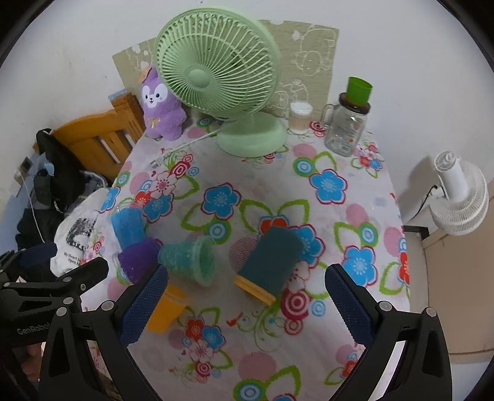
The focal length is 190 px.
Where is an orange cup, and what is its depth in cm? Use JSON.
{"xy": [164, 311], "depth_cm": 22.4}
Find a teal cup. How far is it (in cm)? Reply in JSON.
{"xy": [268, 262], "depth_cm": 25.1}
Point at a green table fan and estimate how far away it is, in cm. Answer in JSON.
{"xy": [222, 80], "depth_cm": 22.1}
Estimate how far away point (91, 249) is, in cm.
33.4
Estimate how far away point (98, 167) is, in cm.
73.2
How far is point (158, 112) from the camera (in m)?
0.403
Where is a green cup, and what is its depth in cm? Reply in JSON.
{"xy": [188, 260], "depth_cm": 24.6}
